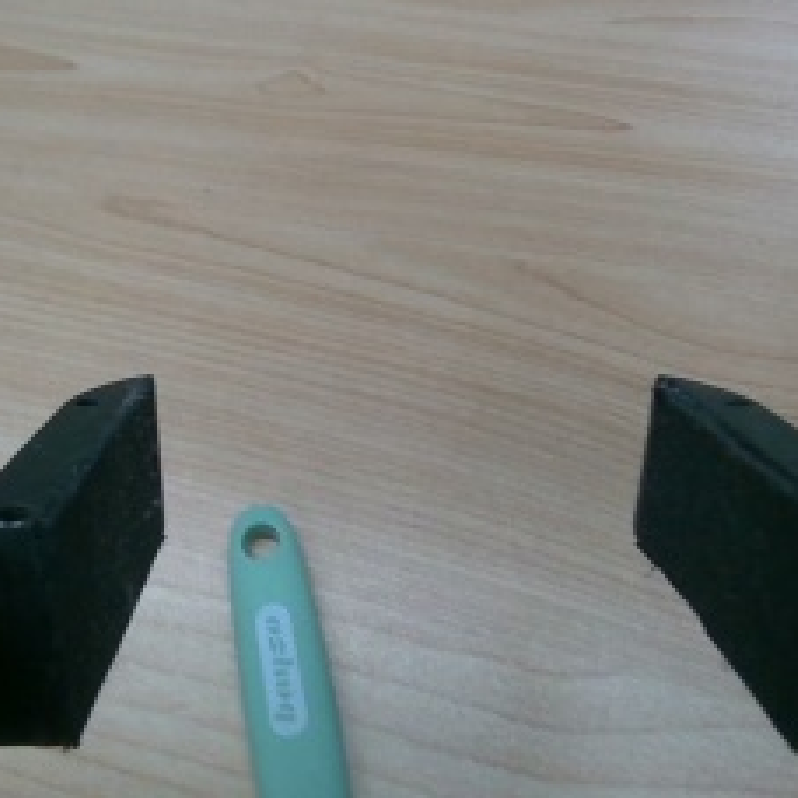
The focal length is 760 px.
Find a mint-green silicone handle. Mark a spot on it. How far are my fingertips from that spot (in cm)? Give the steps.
Where the fingertips would meet: pixel (398, 421), depth ≈ 11.2 cm
Mint-green silicone handle: pixel (295, 736), depth ≈ 13.8 cm
Forward = object depth − fingertip depth = 13.8 − 11.2 = 2.6 cm
Right of the fingertips ≈ -1.7 cm
Down from the fingertips ≈ 5.9 cm
Total distance = √(forward² + right² + down²) = √(2.6² + (-1.7)² + 5.9²) = 6.7 cm
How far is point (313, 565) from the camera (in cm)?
16.3
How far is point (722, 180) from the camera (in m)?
0.208
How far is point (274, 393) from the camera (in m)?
0.184
